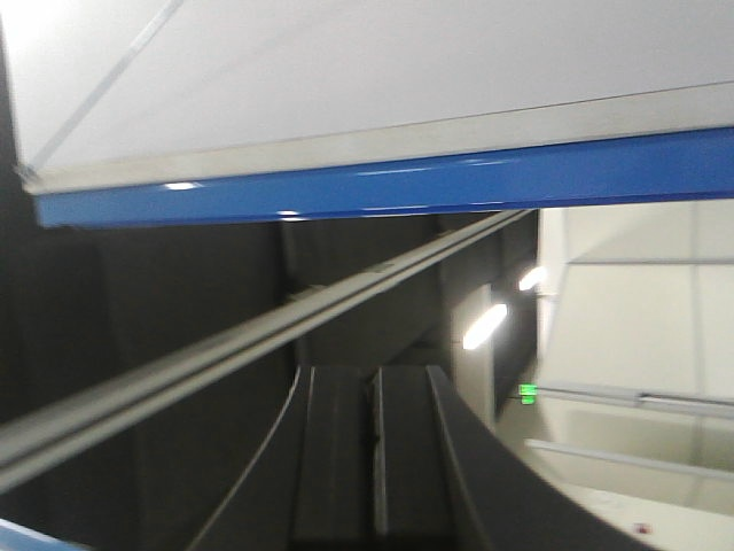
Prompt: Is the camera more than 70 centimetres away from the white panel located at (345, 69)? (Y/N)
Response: N

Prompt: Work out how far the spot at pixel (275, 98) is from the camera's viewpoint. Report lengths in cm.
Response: 57.3 centimetres.

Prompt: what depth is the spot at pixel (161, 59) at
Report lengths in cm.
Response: Depth: 67.2 centimetres.

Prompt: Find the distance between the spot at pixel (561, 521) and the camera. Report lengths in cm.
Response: It's roughly 6.7 centimetres from the lens.

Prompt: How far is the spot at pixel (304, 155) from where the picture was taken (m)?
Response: It's roughly 0.553 metres from the lens.

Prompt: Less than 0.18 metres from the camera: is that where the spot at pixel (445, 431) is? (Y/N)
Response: Y

